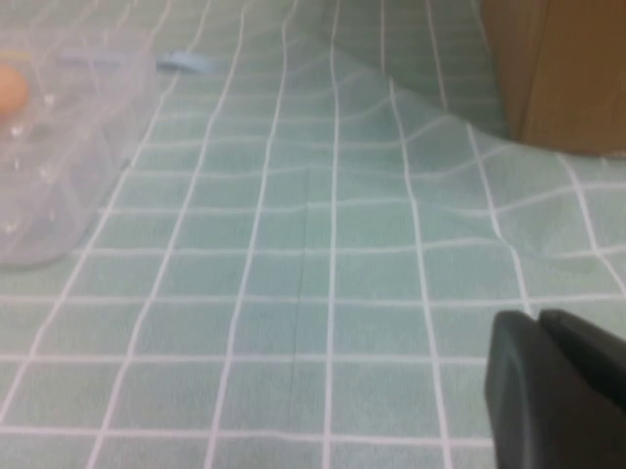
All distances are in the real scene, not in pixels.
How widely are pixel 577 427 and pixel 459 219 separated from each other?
0.280 metres

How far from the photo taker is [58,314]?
1.003ft

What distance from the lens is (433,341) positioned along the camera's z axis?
10.86 inches

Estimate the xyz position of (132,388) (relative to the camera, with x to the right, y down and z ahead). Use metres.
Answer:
(-0.078, 0.066, 0.268)

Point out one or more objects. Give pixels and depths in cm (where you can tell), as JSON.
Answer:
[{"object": "egg box", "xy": [59, 147]}, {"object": "brown box", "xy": [558, 68], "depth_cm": 36.3}]

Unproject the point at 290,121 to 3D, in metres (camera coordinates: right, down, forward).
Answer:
(-0.011, -0.091, 0.448)

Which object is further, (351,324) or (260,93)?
(260,93)

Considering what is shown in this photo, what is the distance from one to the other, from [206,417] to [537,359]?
0.188m

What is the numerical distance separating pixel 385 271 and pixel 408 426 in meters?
0.093

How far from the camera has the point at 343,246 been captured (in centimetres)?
33.3

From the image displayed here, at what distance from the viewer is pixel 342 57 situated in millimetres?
505

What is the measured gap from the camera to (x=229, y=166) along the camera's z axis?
1.333ft

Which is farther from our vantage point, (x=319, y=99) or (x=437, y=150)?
(x=319, y=99)

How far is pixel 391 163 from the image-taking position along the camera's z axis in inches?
15.51

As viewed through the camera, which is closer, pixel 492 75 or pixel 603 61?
pixel 603 61

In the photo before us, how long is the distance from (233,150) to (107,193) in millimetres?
91

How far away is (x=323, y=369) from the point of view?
0.268 meters

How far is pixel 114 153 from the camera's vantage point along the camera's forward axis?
1.316 ft
